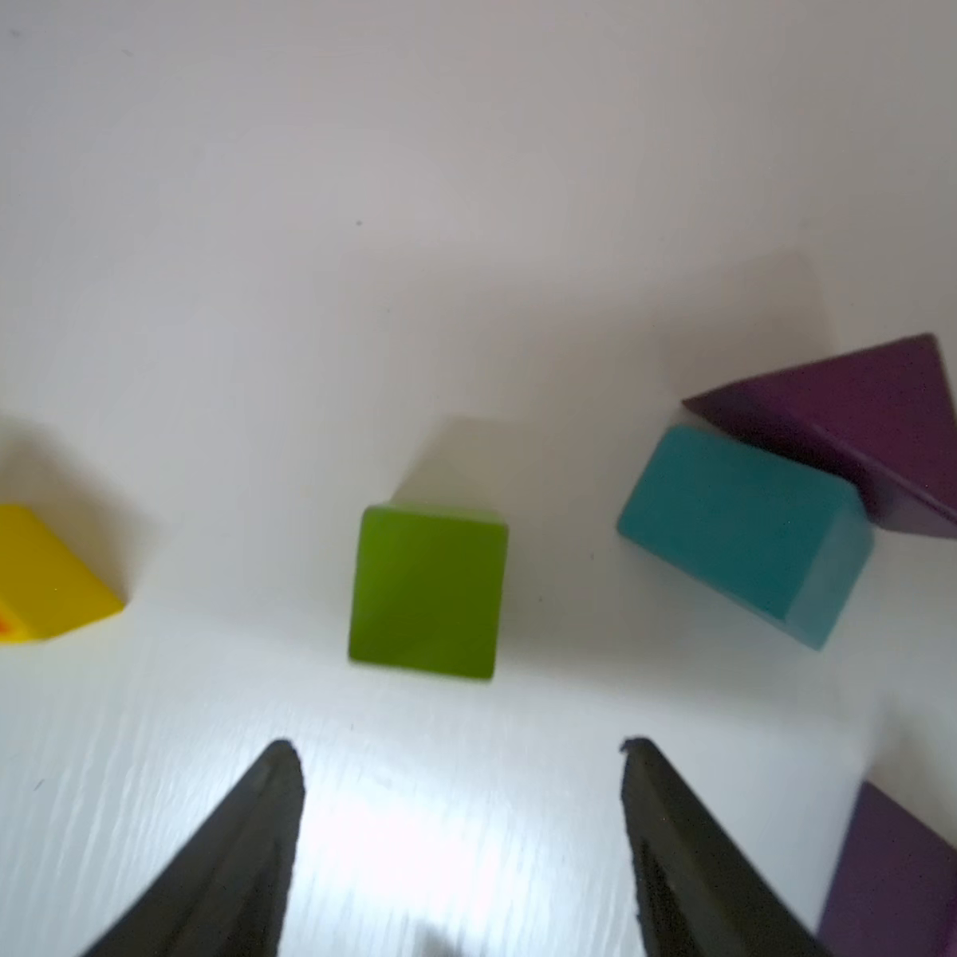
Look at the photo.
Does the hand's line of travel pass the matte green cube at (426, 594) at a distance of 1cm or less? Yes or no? No.
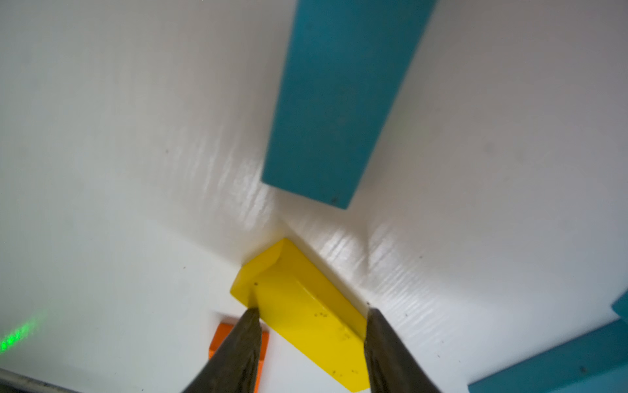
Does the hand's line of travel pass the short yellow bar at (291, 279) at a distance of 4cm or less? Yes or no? Yes.
